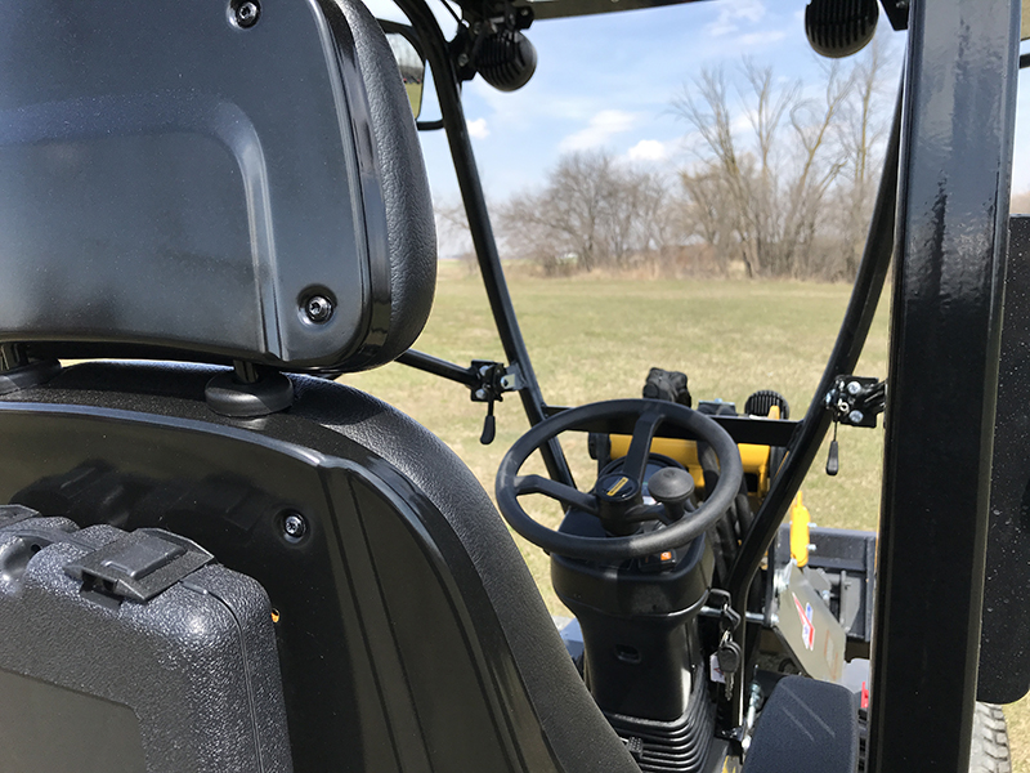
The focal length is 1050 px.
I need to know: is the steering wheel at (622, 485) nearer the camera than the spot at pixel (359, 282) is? No.
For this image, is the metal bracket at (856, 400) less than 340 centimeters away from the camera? Yes.
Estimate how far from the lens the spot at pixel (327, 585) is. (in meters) 0.936 meters, roughly.
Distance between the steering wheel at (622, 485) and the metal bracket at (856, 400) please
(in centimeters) It comes to 36.8 centimeters.
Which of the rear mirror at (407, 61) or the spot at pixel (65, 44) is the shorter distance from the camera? Closer: the spot at pixel (65, 44)
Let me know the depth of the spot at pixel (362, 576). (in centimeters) Roughly 92.7 centimeters from the viewpoint.
